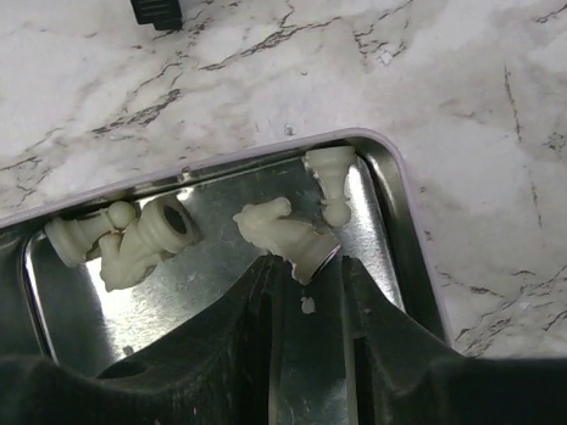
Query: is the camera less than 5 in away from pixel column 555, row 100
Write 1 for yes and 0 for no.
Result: 0
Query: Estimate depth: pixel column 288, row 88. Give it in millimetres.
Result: 173 mm
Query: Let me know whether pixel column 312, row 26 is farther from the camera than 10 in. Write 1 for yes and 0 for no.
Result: 0
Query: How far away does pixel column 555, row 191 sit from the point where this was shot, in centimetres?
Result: 17.2 cm
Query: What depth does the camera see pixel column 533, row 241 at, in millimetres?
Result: 173 mm
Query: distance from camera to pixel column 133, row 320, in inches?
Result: 6.8 in
